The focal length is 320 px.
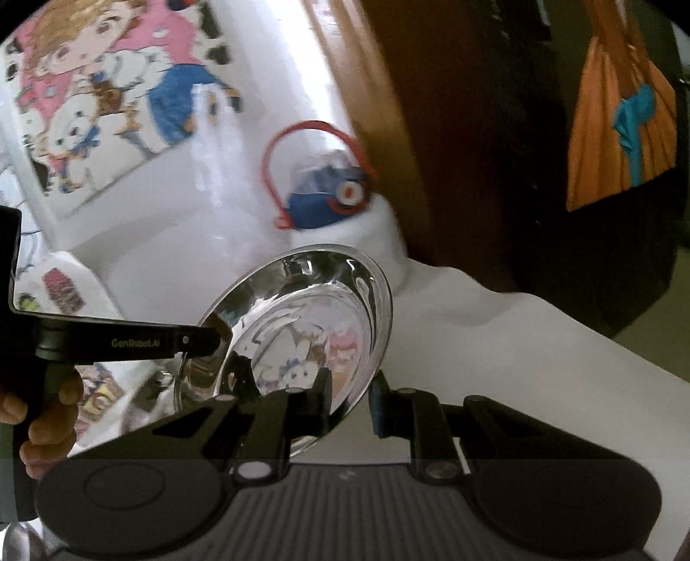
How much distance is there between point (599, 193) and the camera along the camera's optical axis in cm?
49.1

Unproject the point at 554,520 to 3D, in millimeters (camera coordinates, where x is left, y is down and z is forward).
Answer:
(-34, 36, 35)

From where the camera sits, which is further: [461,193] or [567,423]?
[461,193]

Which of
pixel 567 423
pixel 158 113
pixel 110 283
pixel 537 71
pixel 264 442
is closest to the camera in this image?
pixel 264 442

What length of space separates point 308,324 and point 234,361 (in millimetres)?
57

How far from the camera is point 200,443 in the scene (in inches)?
2.44

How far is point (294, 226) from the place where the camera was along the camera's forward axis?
304mm

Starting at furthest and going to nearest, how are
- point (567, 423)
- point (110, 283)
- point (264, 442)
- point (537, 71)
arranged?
point (537, 71) > point (110, 283) > point (567, 423) > point (264, 442)

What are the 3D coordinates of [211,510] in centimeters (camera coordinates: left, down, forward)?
(2.3, 3.5, 4.1)

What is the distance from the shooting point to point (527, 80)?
1.130ft

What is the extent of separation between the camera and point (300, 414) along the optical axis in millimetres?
91

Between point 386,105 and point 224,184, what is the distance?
18.2cm

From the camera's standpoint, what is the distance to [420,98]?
0.969 ft

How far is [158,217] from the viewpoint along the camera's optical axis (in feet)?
1.02

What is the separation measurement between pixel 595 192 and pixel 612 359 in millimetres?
505

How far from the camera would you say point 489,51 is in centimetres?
31.7

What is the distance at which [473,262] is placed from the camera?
44.1cm

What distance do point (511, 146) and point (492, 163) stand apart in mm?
57

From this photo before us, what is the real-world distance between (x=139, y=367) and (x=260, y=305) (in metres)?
0.25

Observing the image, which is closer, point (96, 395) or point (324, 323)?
point (324, 323)

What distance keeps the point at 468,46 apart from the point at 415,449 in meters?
0.46

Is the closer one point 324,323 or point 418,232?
point 324,323

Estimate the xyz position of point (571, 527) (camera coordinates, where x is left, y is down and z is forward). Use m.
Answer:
(-0.036, 0.037, 0.032)
